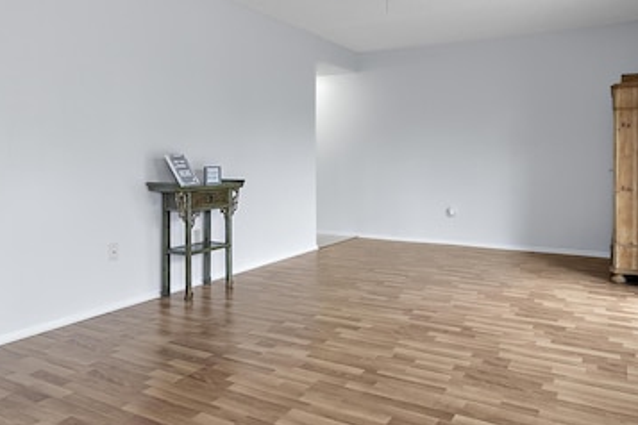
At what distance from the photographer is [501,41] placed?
565cm

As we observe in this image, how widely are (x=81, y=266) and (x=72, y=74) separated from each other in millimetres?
1306

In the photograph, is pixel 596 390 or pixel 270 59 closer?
pixel 596 390

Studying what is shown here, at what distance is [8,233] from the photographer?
3171 millimetres

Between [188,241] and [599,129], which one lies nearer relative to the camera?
[188,241]

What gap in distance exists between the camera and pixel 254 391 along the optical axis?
8.10 feet

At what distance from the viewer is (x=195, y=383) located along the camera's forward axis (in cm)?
259

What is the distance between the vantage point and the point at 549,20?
4.86m

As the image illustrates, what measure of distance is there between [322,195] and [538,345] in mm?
4755

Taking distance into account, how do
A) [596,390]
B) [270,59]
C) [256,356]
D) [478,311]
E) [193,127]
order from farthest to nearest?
[270,59], [193,127], [478,311], [256,356], [596,390]

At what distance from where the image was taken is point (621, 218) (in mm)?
4198

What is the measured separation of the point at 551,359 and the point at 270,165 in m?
3.38

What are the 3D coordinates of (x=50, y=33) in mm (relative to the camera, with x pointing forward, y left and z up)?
(3240, 1715, 1177)

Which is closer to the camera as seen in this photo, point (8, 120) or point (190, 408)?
point (190, 408)

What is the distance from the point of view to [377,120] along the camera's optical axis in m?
6.69

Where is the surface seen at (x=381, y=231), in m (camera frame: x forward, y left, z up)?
(6.81, -0.88, -0.22)

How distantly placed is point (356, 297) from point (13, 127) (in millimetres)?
2589

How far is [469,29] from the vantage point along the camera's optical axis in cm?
528

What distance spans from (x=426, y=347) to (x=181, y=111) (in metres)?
2.73

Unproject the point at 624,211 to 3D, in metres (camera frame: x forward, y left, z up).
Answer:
(4.16, -2.70, 0.02)

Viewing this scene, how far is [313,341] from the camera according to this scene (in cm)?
308

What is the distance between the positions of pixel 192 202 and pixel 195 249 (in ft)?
1.43

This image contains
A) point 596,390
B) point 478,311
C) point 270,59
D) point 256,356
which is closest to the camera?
point 596,390
